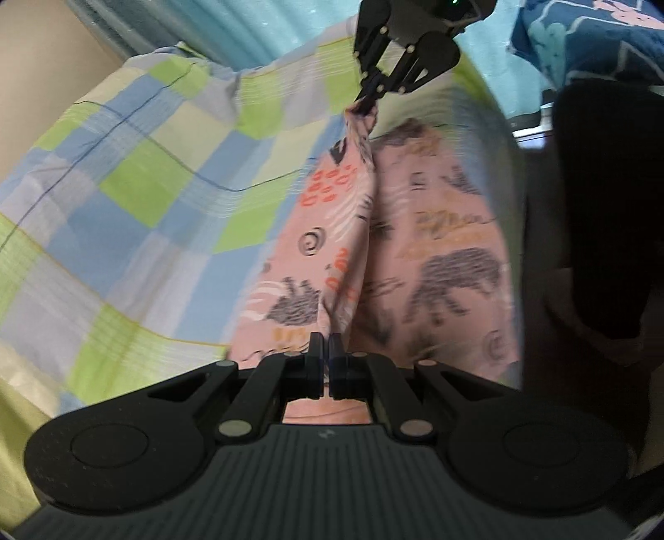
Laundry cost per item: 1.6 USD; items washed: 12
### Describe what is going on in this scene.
A black gripper at the bottom of the view is at a piece of pink patterned fabric lying on a blue, green and white checked sheet. A second black gripper at the top is holding the fabric up by one end. Light blue curtain-like fabric hangs in the background.

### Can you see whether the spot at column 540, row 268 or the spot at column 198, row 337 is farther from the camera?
the spot at column 540, row 268

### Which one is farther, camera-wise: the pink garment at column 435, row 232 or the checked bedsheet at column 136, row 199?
the checked bedsheet

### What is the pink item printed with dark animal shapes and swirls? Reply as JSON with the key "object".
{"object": "piece of fabric, possibly a garment"}

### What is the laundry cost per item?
1.6 USD

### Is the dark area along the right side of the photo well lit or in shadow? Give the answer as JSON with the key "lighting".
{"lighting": "in shadow"}

